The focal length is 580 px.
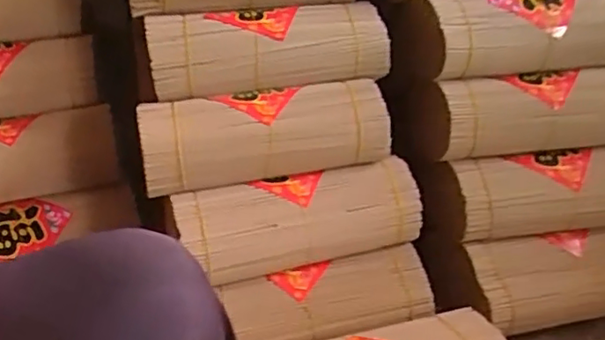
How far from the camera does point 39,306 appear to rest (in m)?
0.298

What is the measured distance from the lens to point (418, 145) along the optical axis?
0.829 meters

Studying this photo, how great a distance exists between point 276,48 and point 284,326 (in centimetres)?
35.9

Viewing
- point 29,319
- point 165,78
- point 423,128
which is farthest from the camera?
point 423,128

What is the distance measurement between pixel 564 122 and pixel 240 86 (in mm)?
468

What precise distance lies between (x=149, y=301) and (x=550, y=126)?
722 mm

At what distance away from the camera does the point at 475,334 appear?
0.732 meters

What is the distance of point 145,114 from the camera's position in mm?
731

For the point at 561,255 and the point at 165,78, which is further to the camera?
the point at 561,255

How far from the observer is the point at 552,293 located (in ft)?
2.749

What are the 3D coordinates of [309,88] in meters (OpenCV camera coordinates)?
(0.009, -0.110, 0.783)

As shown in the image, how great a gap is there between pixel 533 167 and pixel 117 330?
714 mm

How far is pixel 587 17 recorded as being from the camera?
865mm

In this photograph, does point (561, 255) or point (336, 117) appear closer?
point (336, 117)

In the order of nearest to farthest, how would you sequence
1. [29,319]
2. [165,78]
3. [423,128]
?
[29,319]
[165,78]
[423,128]

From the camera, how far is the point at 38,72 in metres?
0.845

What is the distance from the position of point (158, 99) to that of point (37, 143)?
0.227 metres

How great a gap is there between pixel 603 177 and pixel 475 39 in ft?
0.937

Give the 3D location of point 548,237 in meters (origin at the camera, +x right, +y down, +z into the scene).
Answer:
(0.350, 0.095, 0.871)

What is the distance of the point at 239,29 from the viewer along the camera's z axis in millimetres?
776

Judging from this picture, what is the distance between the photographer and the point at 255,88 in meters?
0.775

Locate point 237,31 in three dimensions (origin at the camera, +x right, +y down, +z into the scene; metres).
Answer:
(-0.088, -0.188, 0.774)

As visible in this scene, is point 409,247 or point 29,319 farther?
point 409,247
